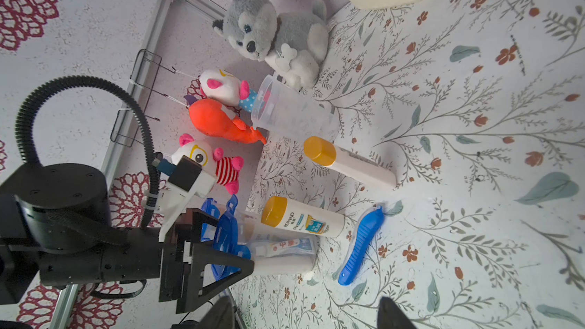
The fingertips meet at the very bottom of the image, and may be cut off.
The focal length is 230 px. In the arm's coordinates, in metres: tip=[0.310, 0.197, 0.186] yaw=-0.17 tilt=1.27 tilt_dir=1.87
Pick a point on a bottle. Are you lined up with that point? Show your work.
Bottle: at (329, 155)
Where the gripper would land if it went straight down: (494, 323)
Error right in the picture ~ -0.051 m
Error up in the picture ~ 0.133 m
Picture right, in the arm's axes = (cos(yaw), sin(yaw)) = (cos(-0.17), sin(-0.17)) = (0.986, -0.169)
Picture up, in the arm's axes = (-sin(yaw), cos(yaw)) = (0.169, 0.986)
Move = error right * picture right + error up * picture up = -0.051 * (0.986, -0.169) + 0.133 * (0.169, 0.986) = (-0.028, 0.140) m
Goal = tip + move = (0.310, 0.197) + (-0.028, 0.140) = (0.282, 0.337) m
Length of the move = sqrt((-0.028)**2 + 0.140**2) = 0.143 m
Lined up (within 0.02 m)? 0.143 >= 0.02, so no
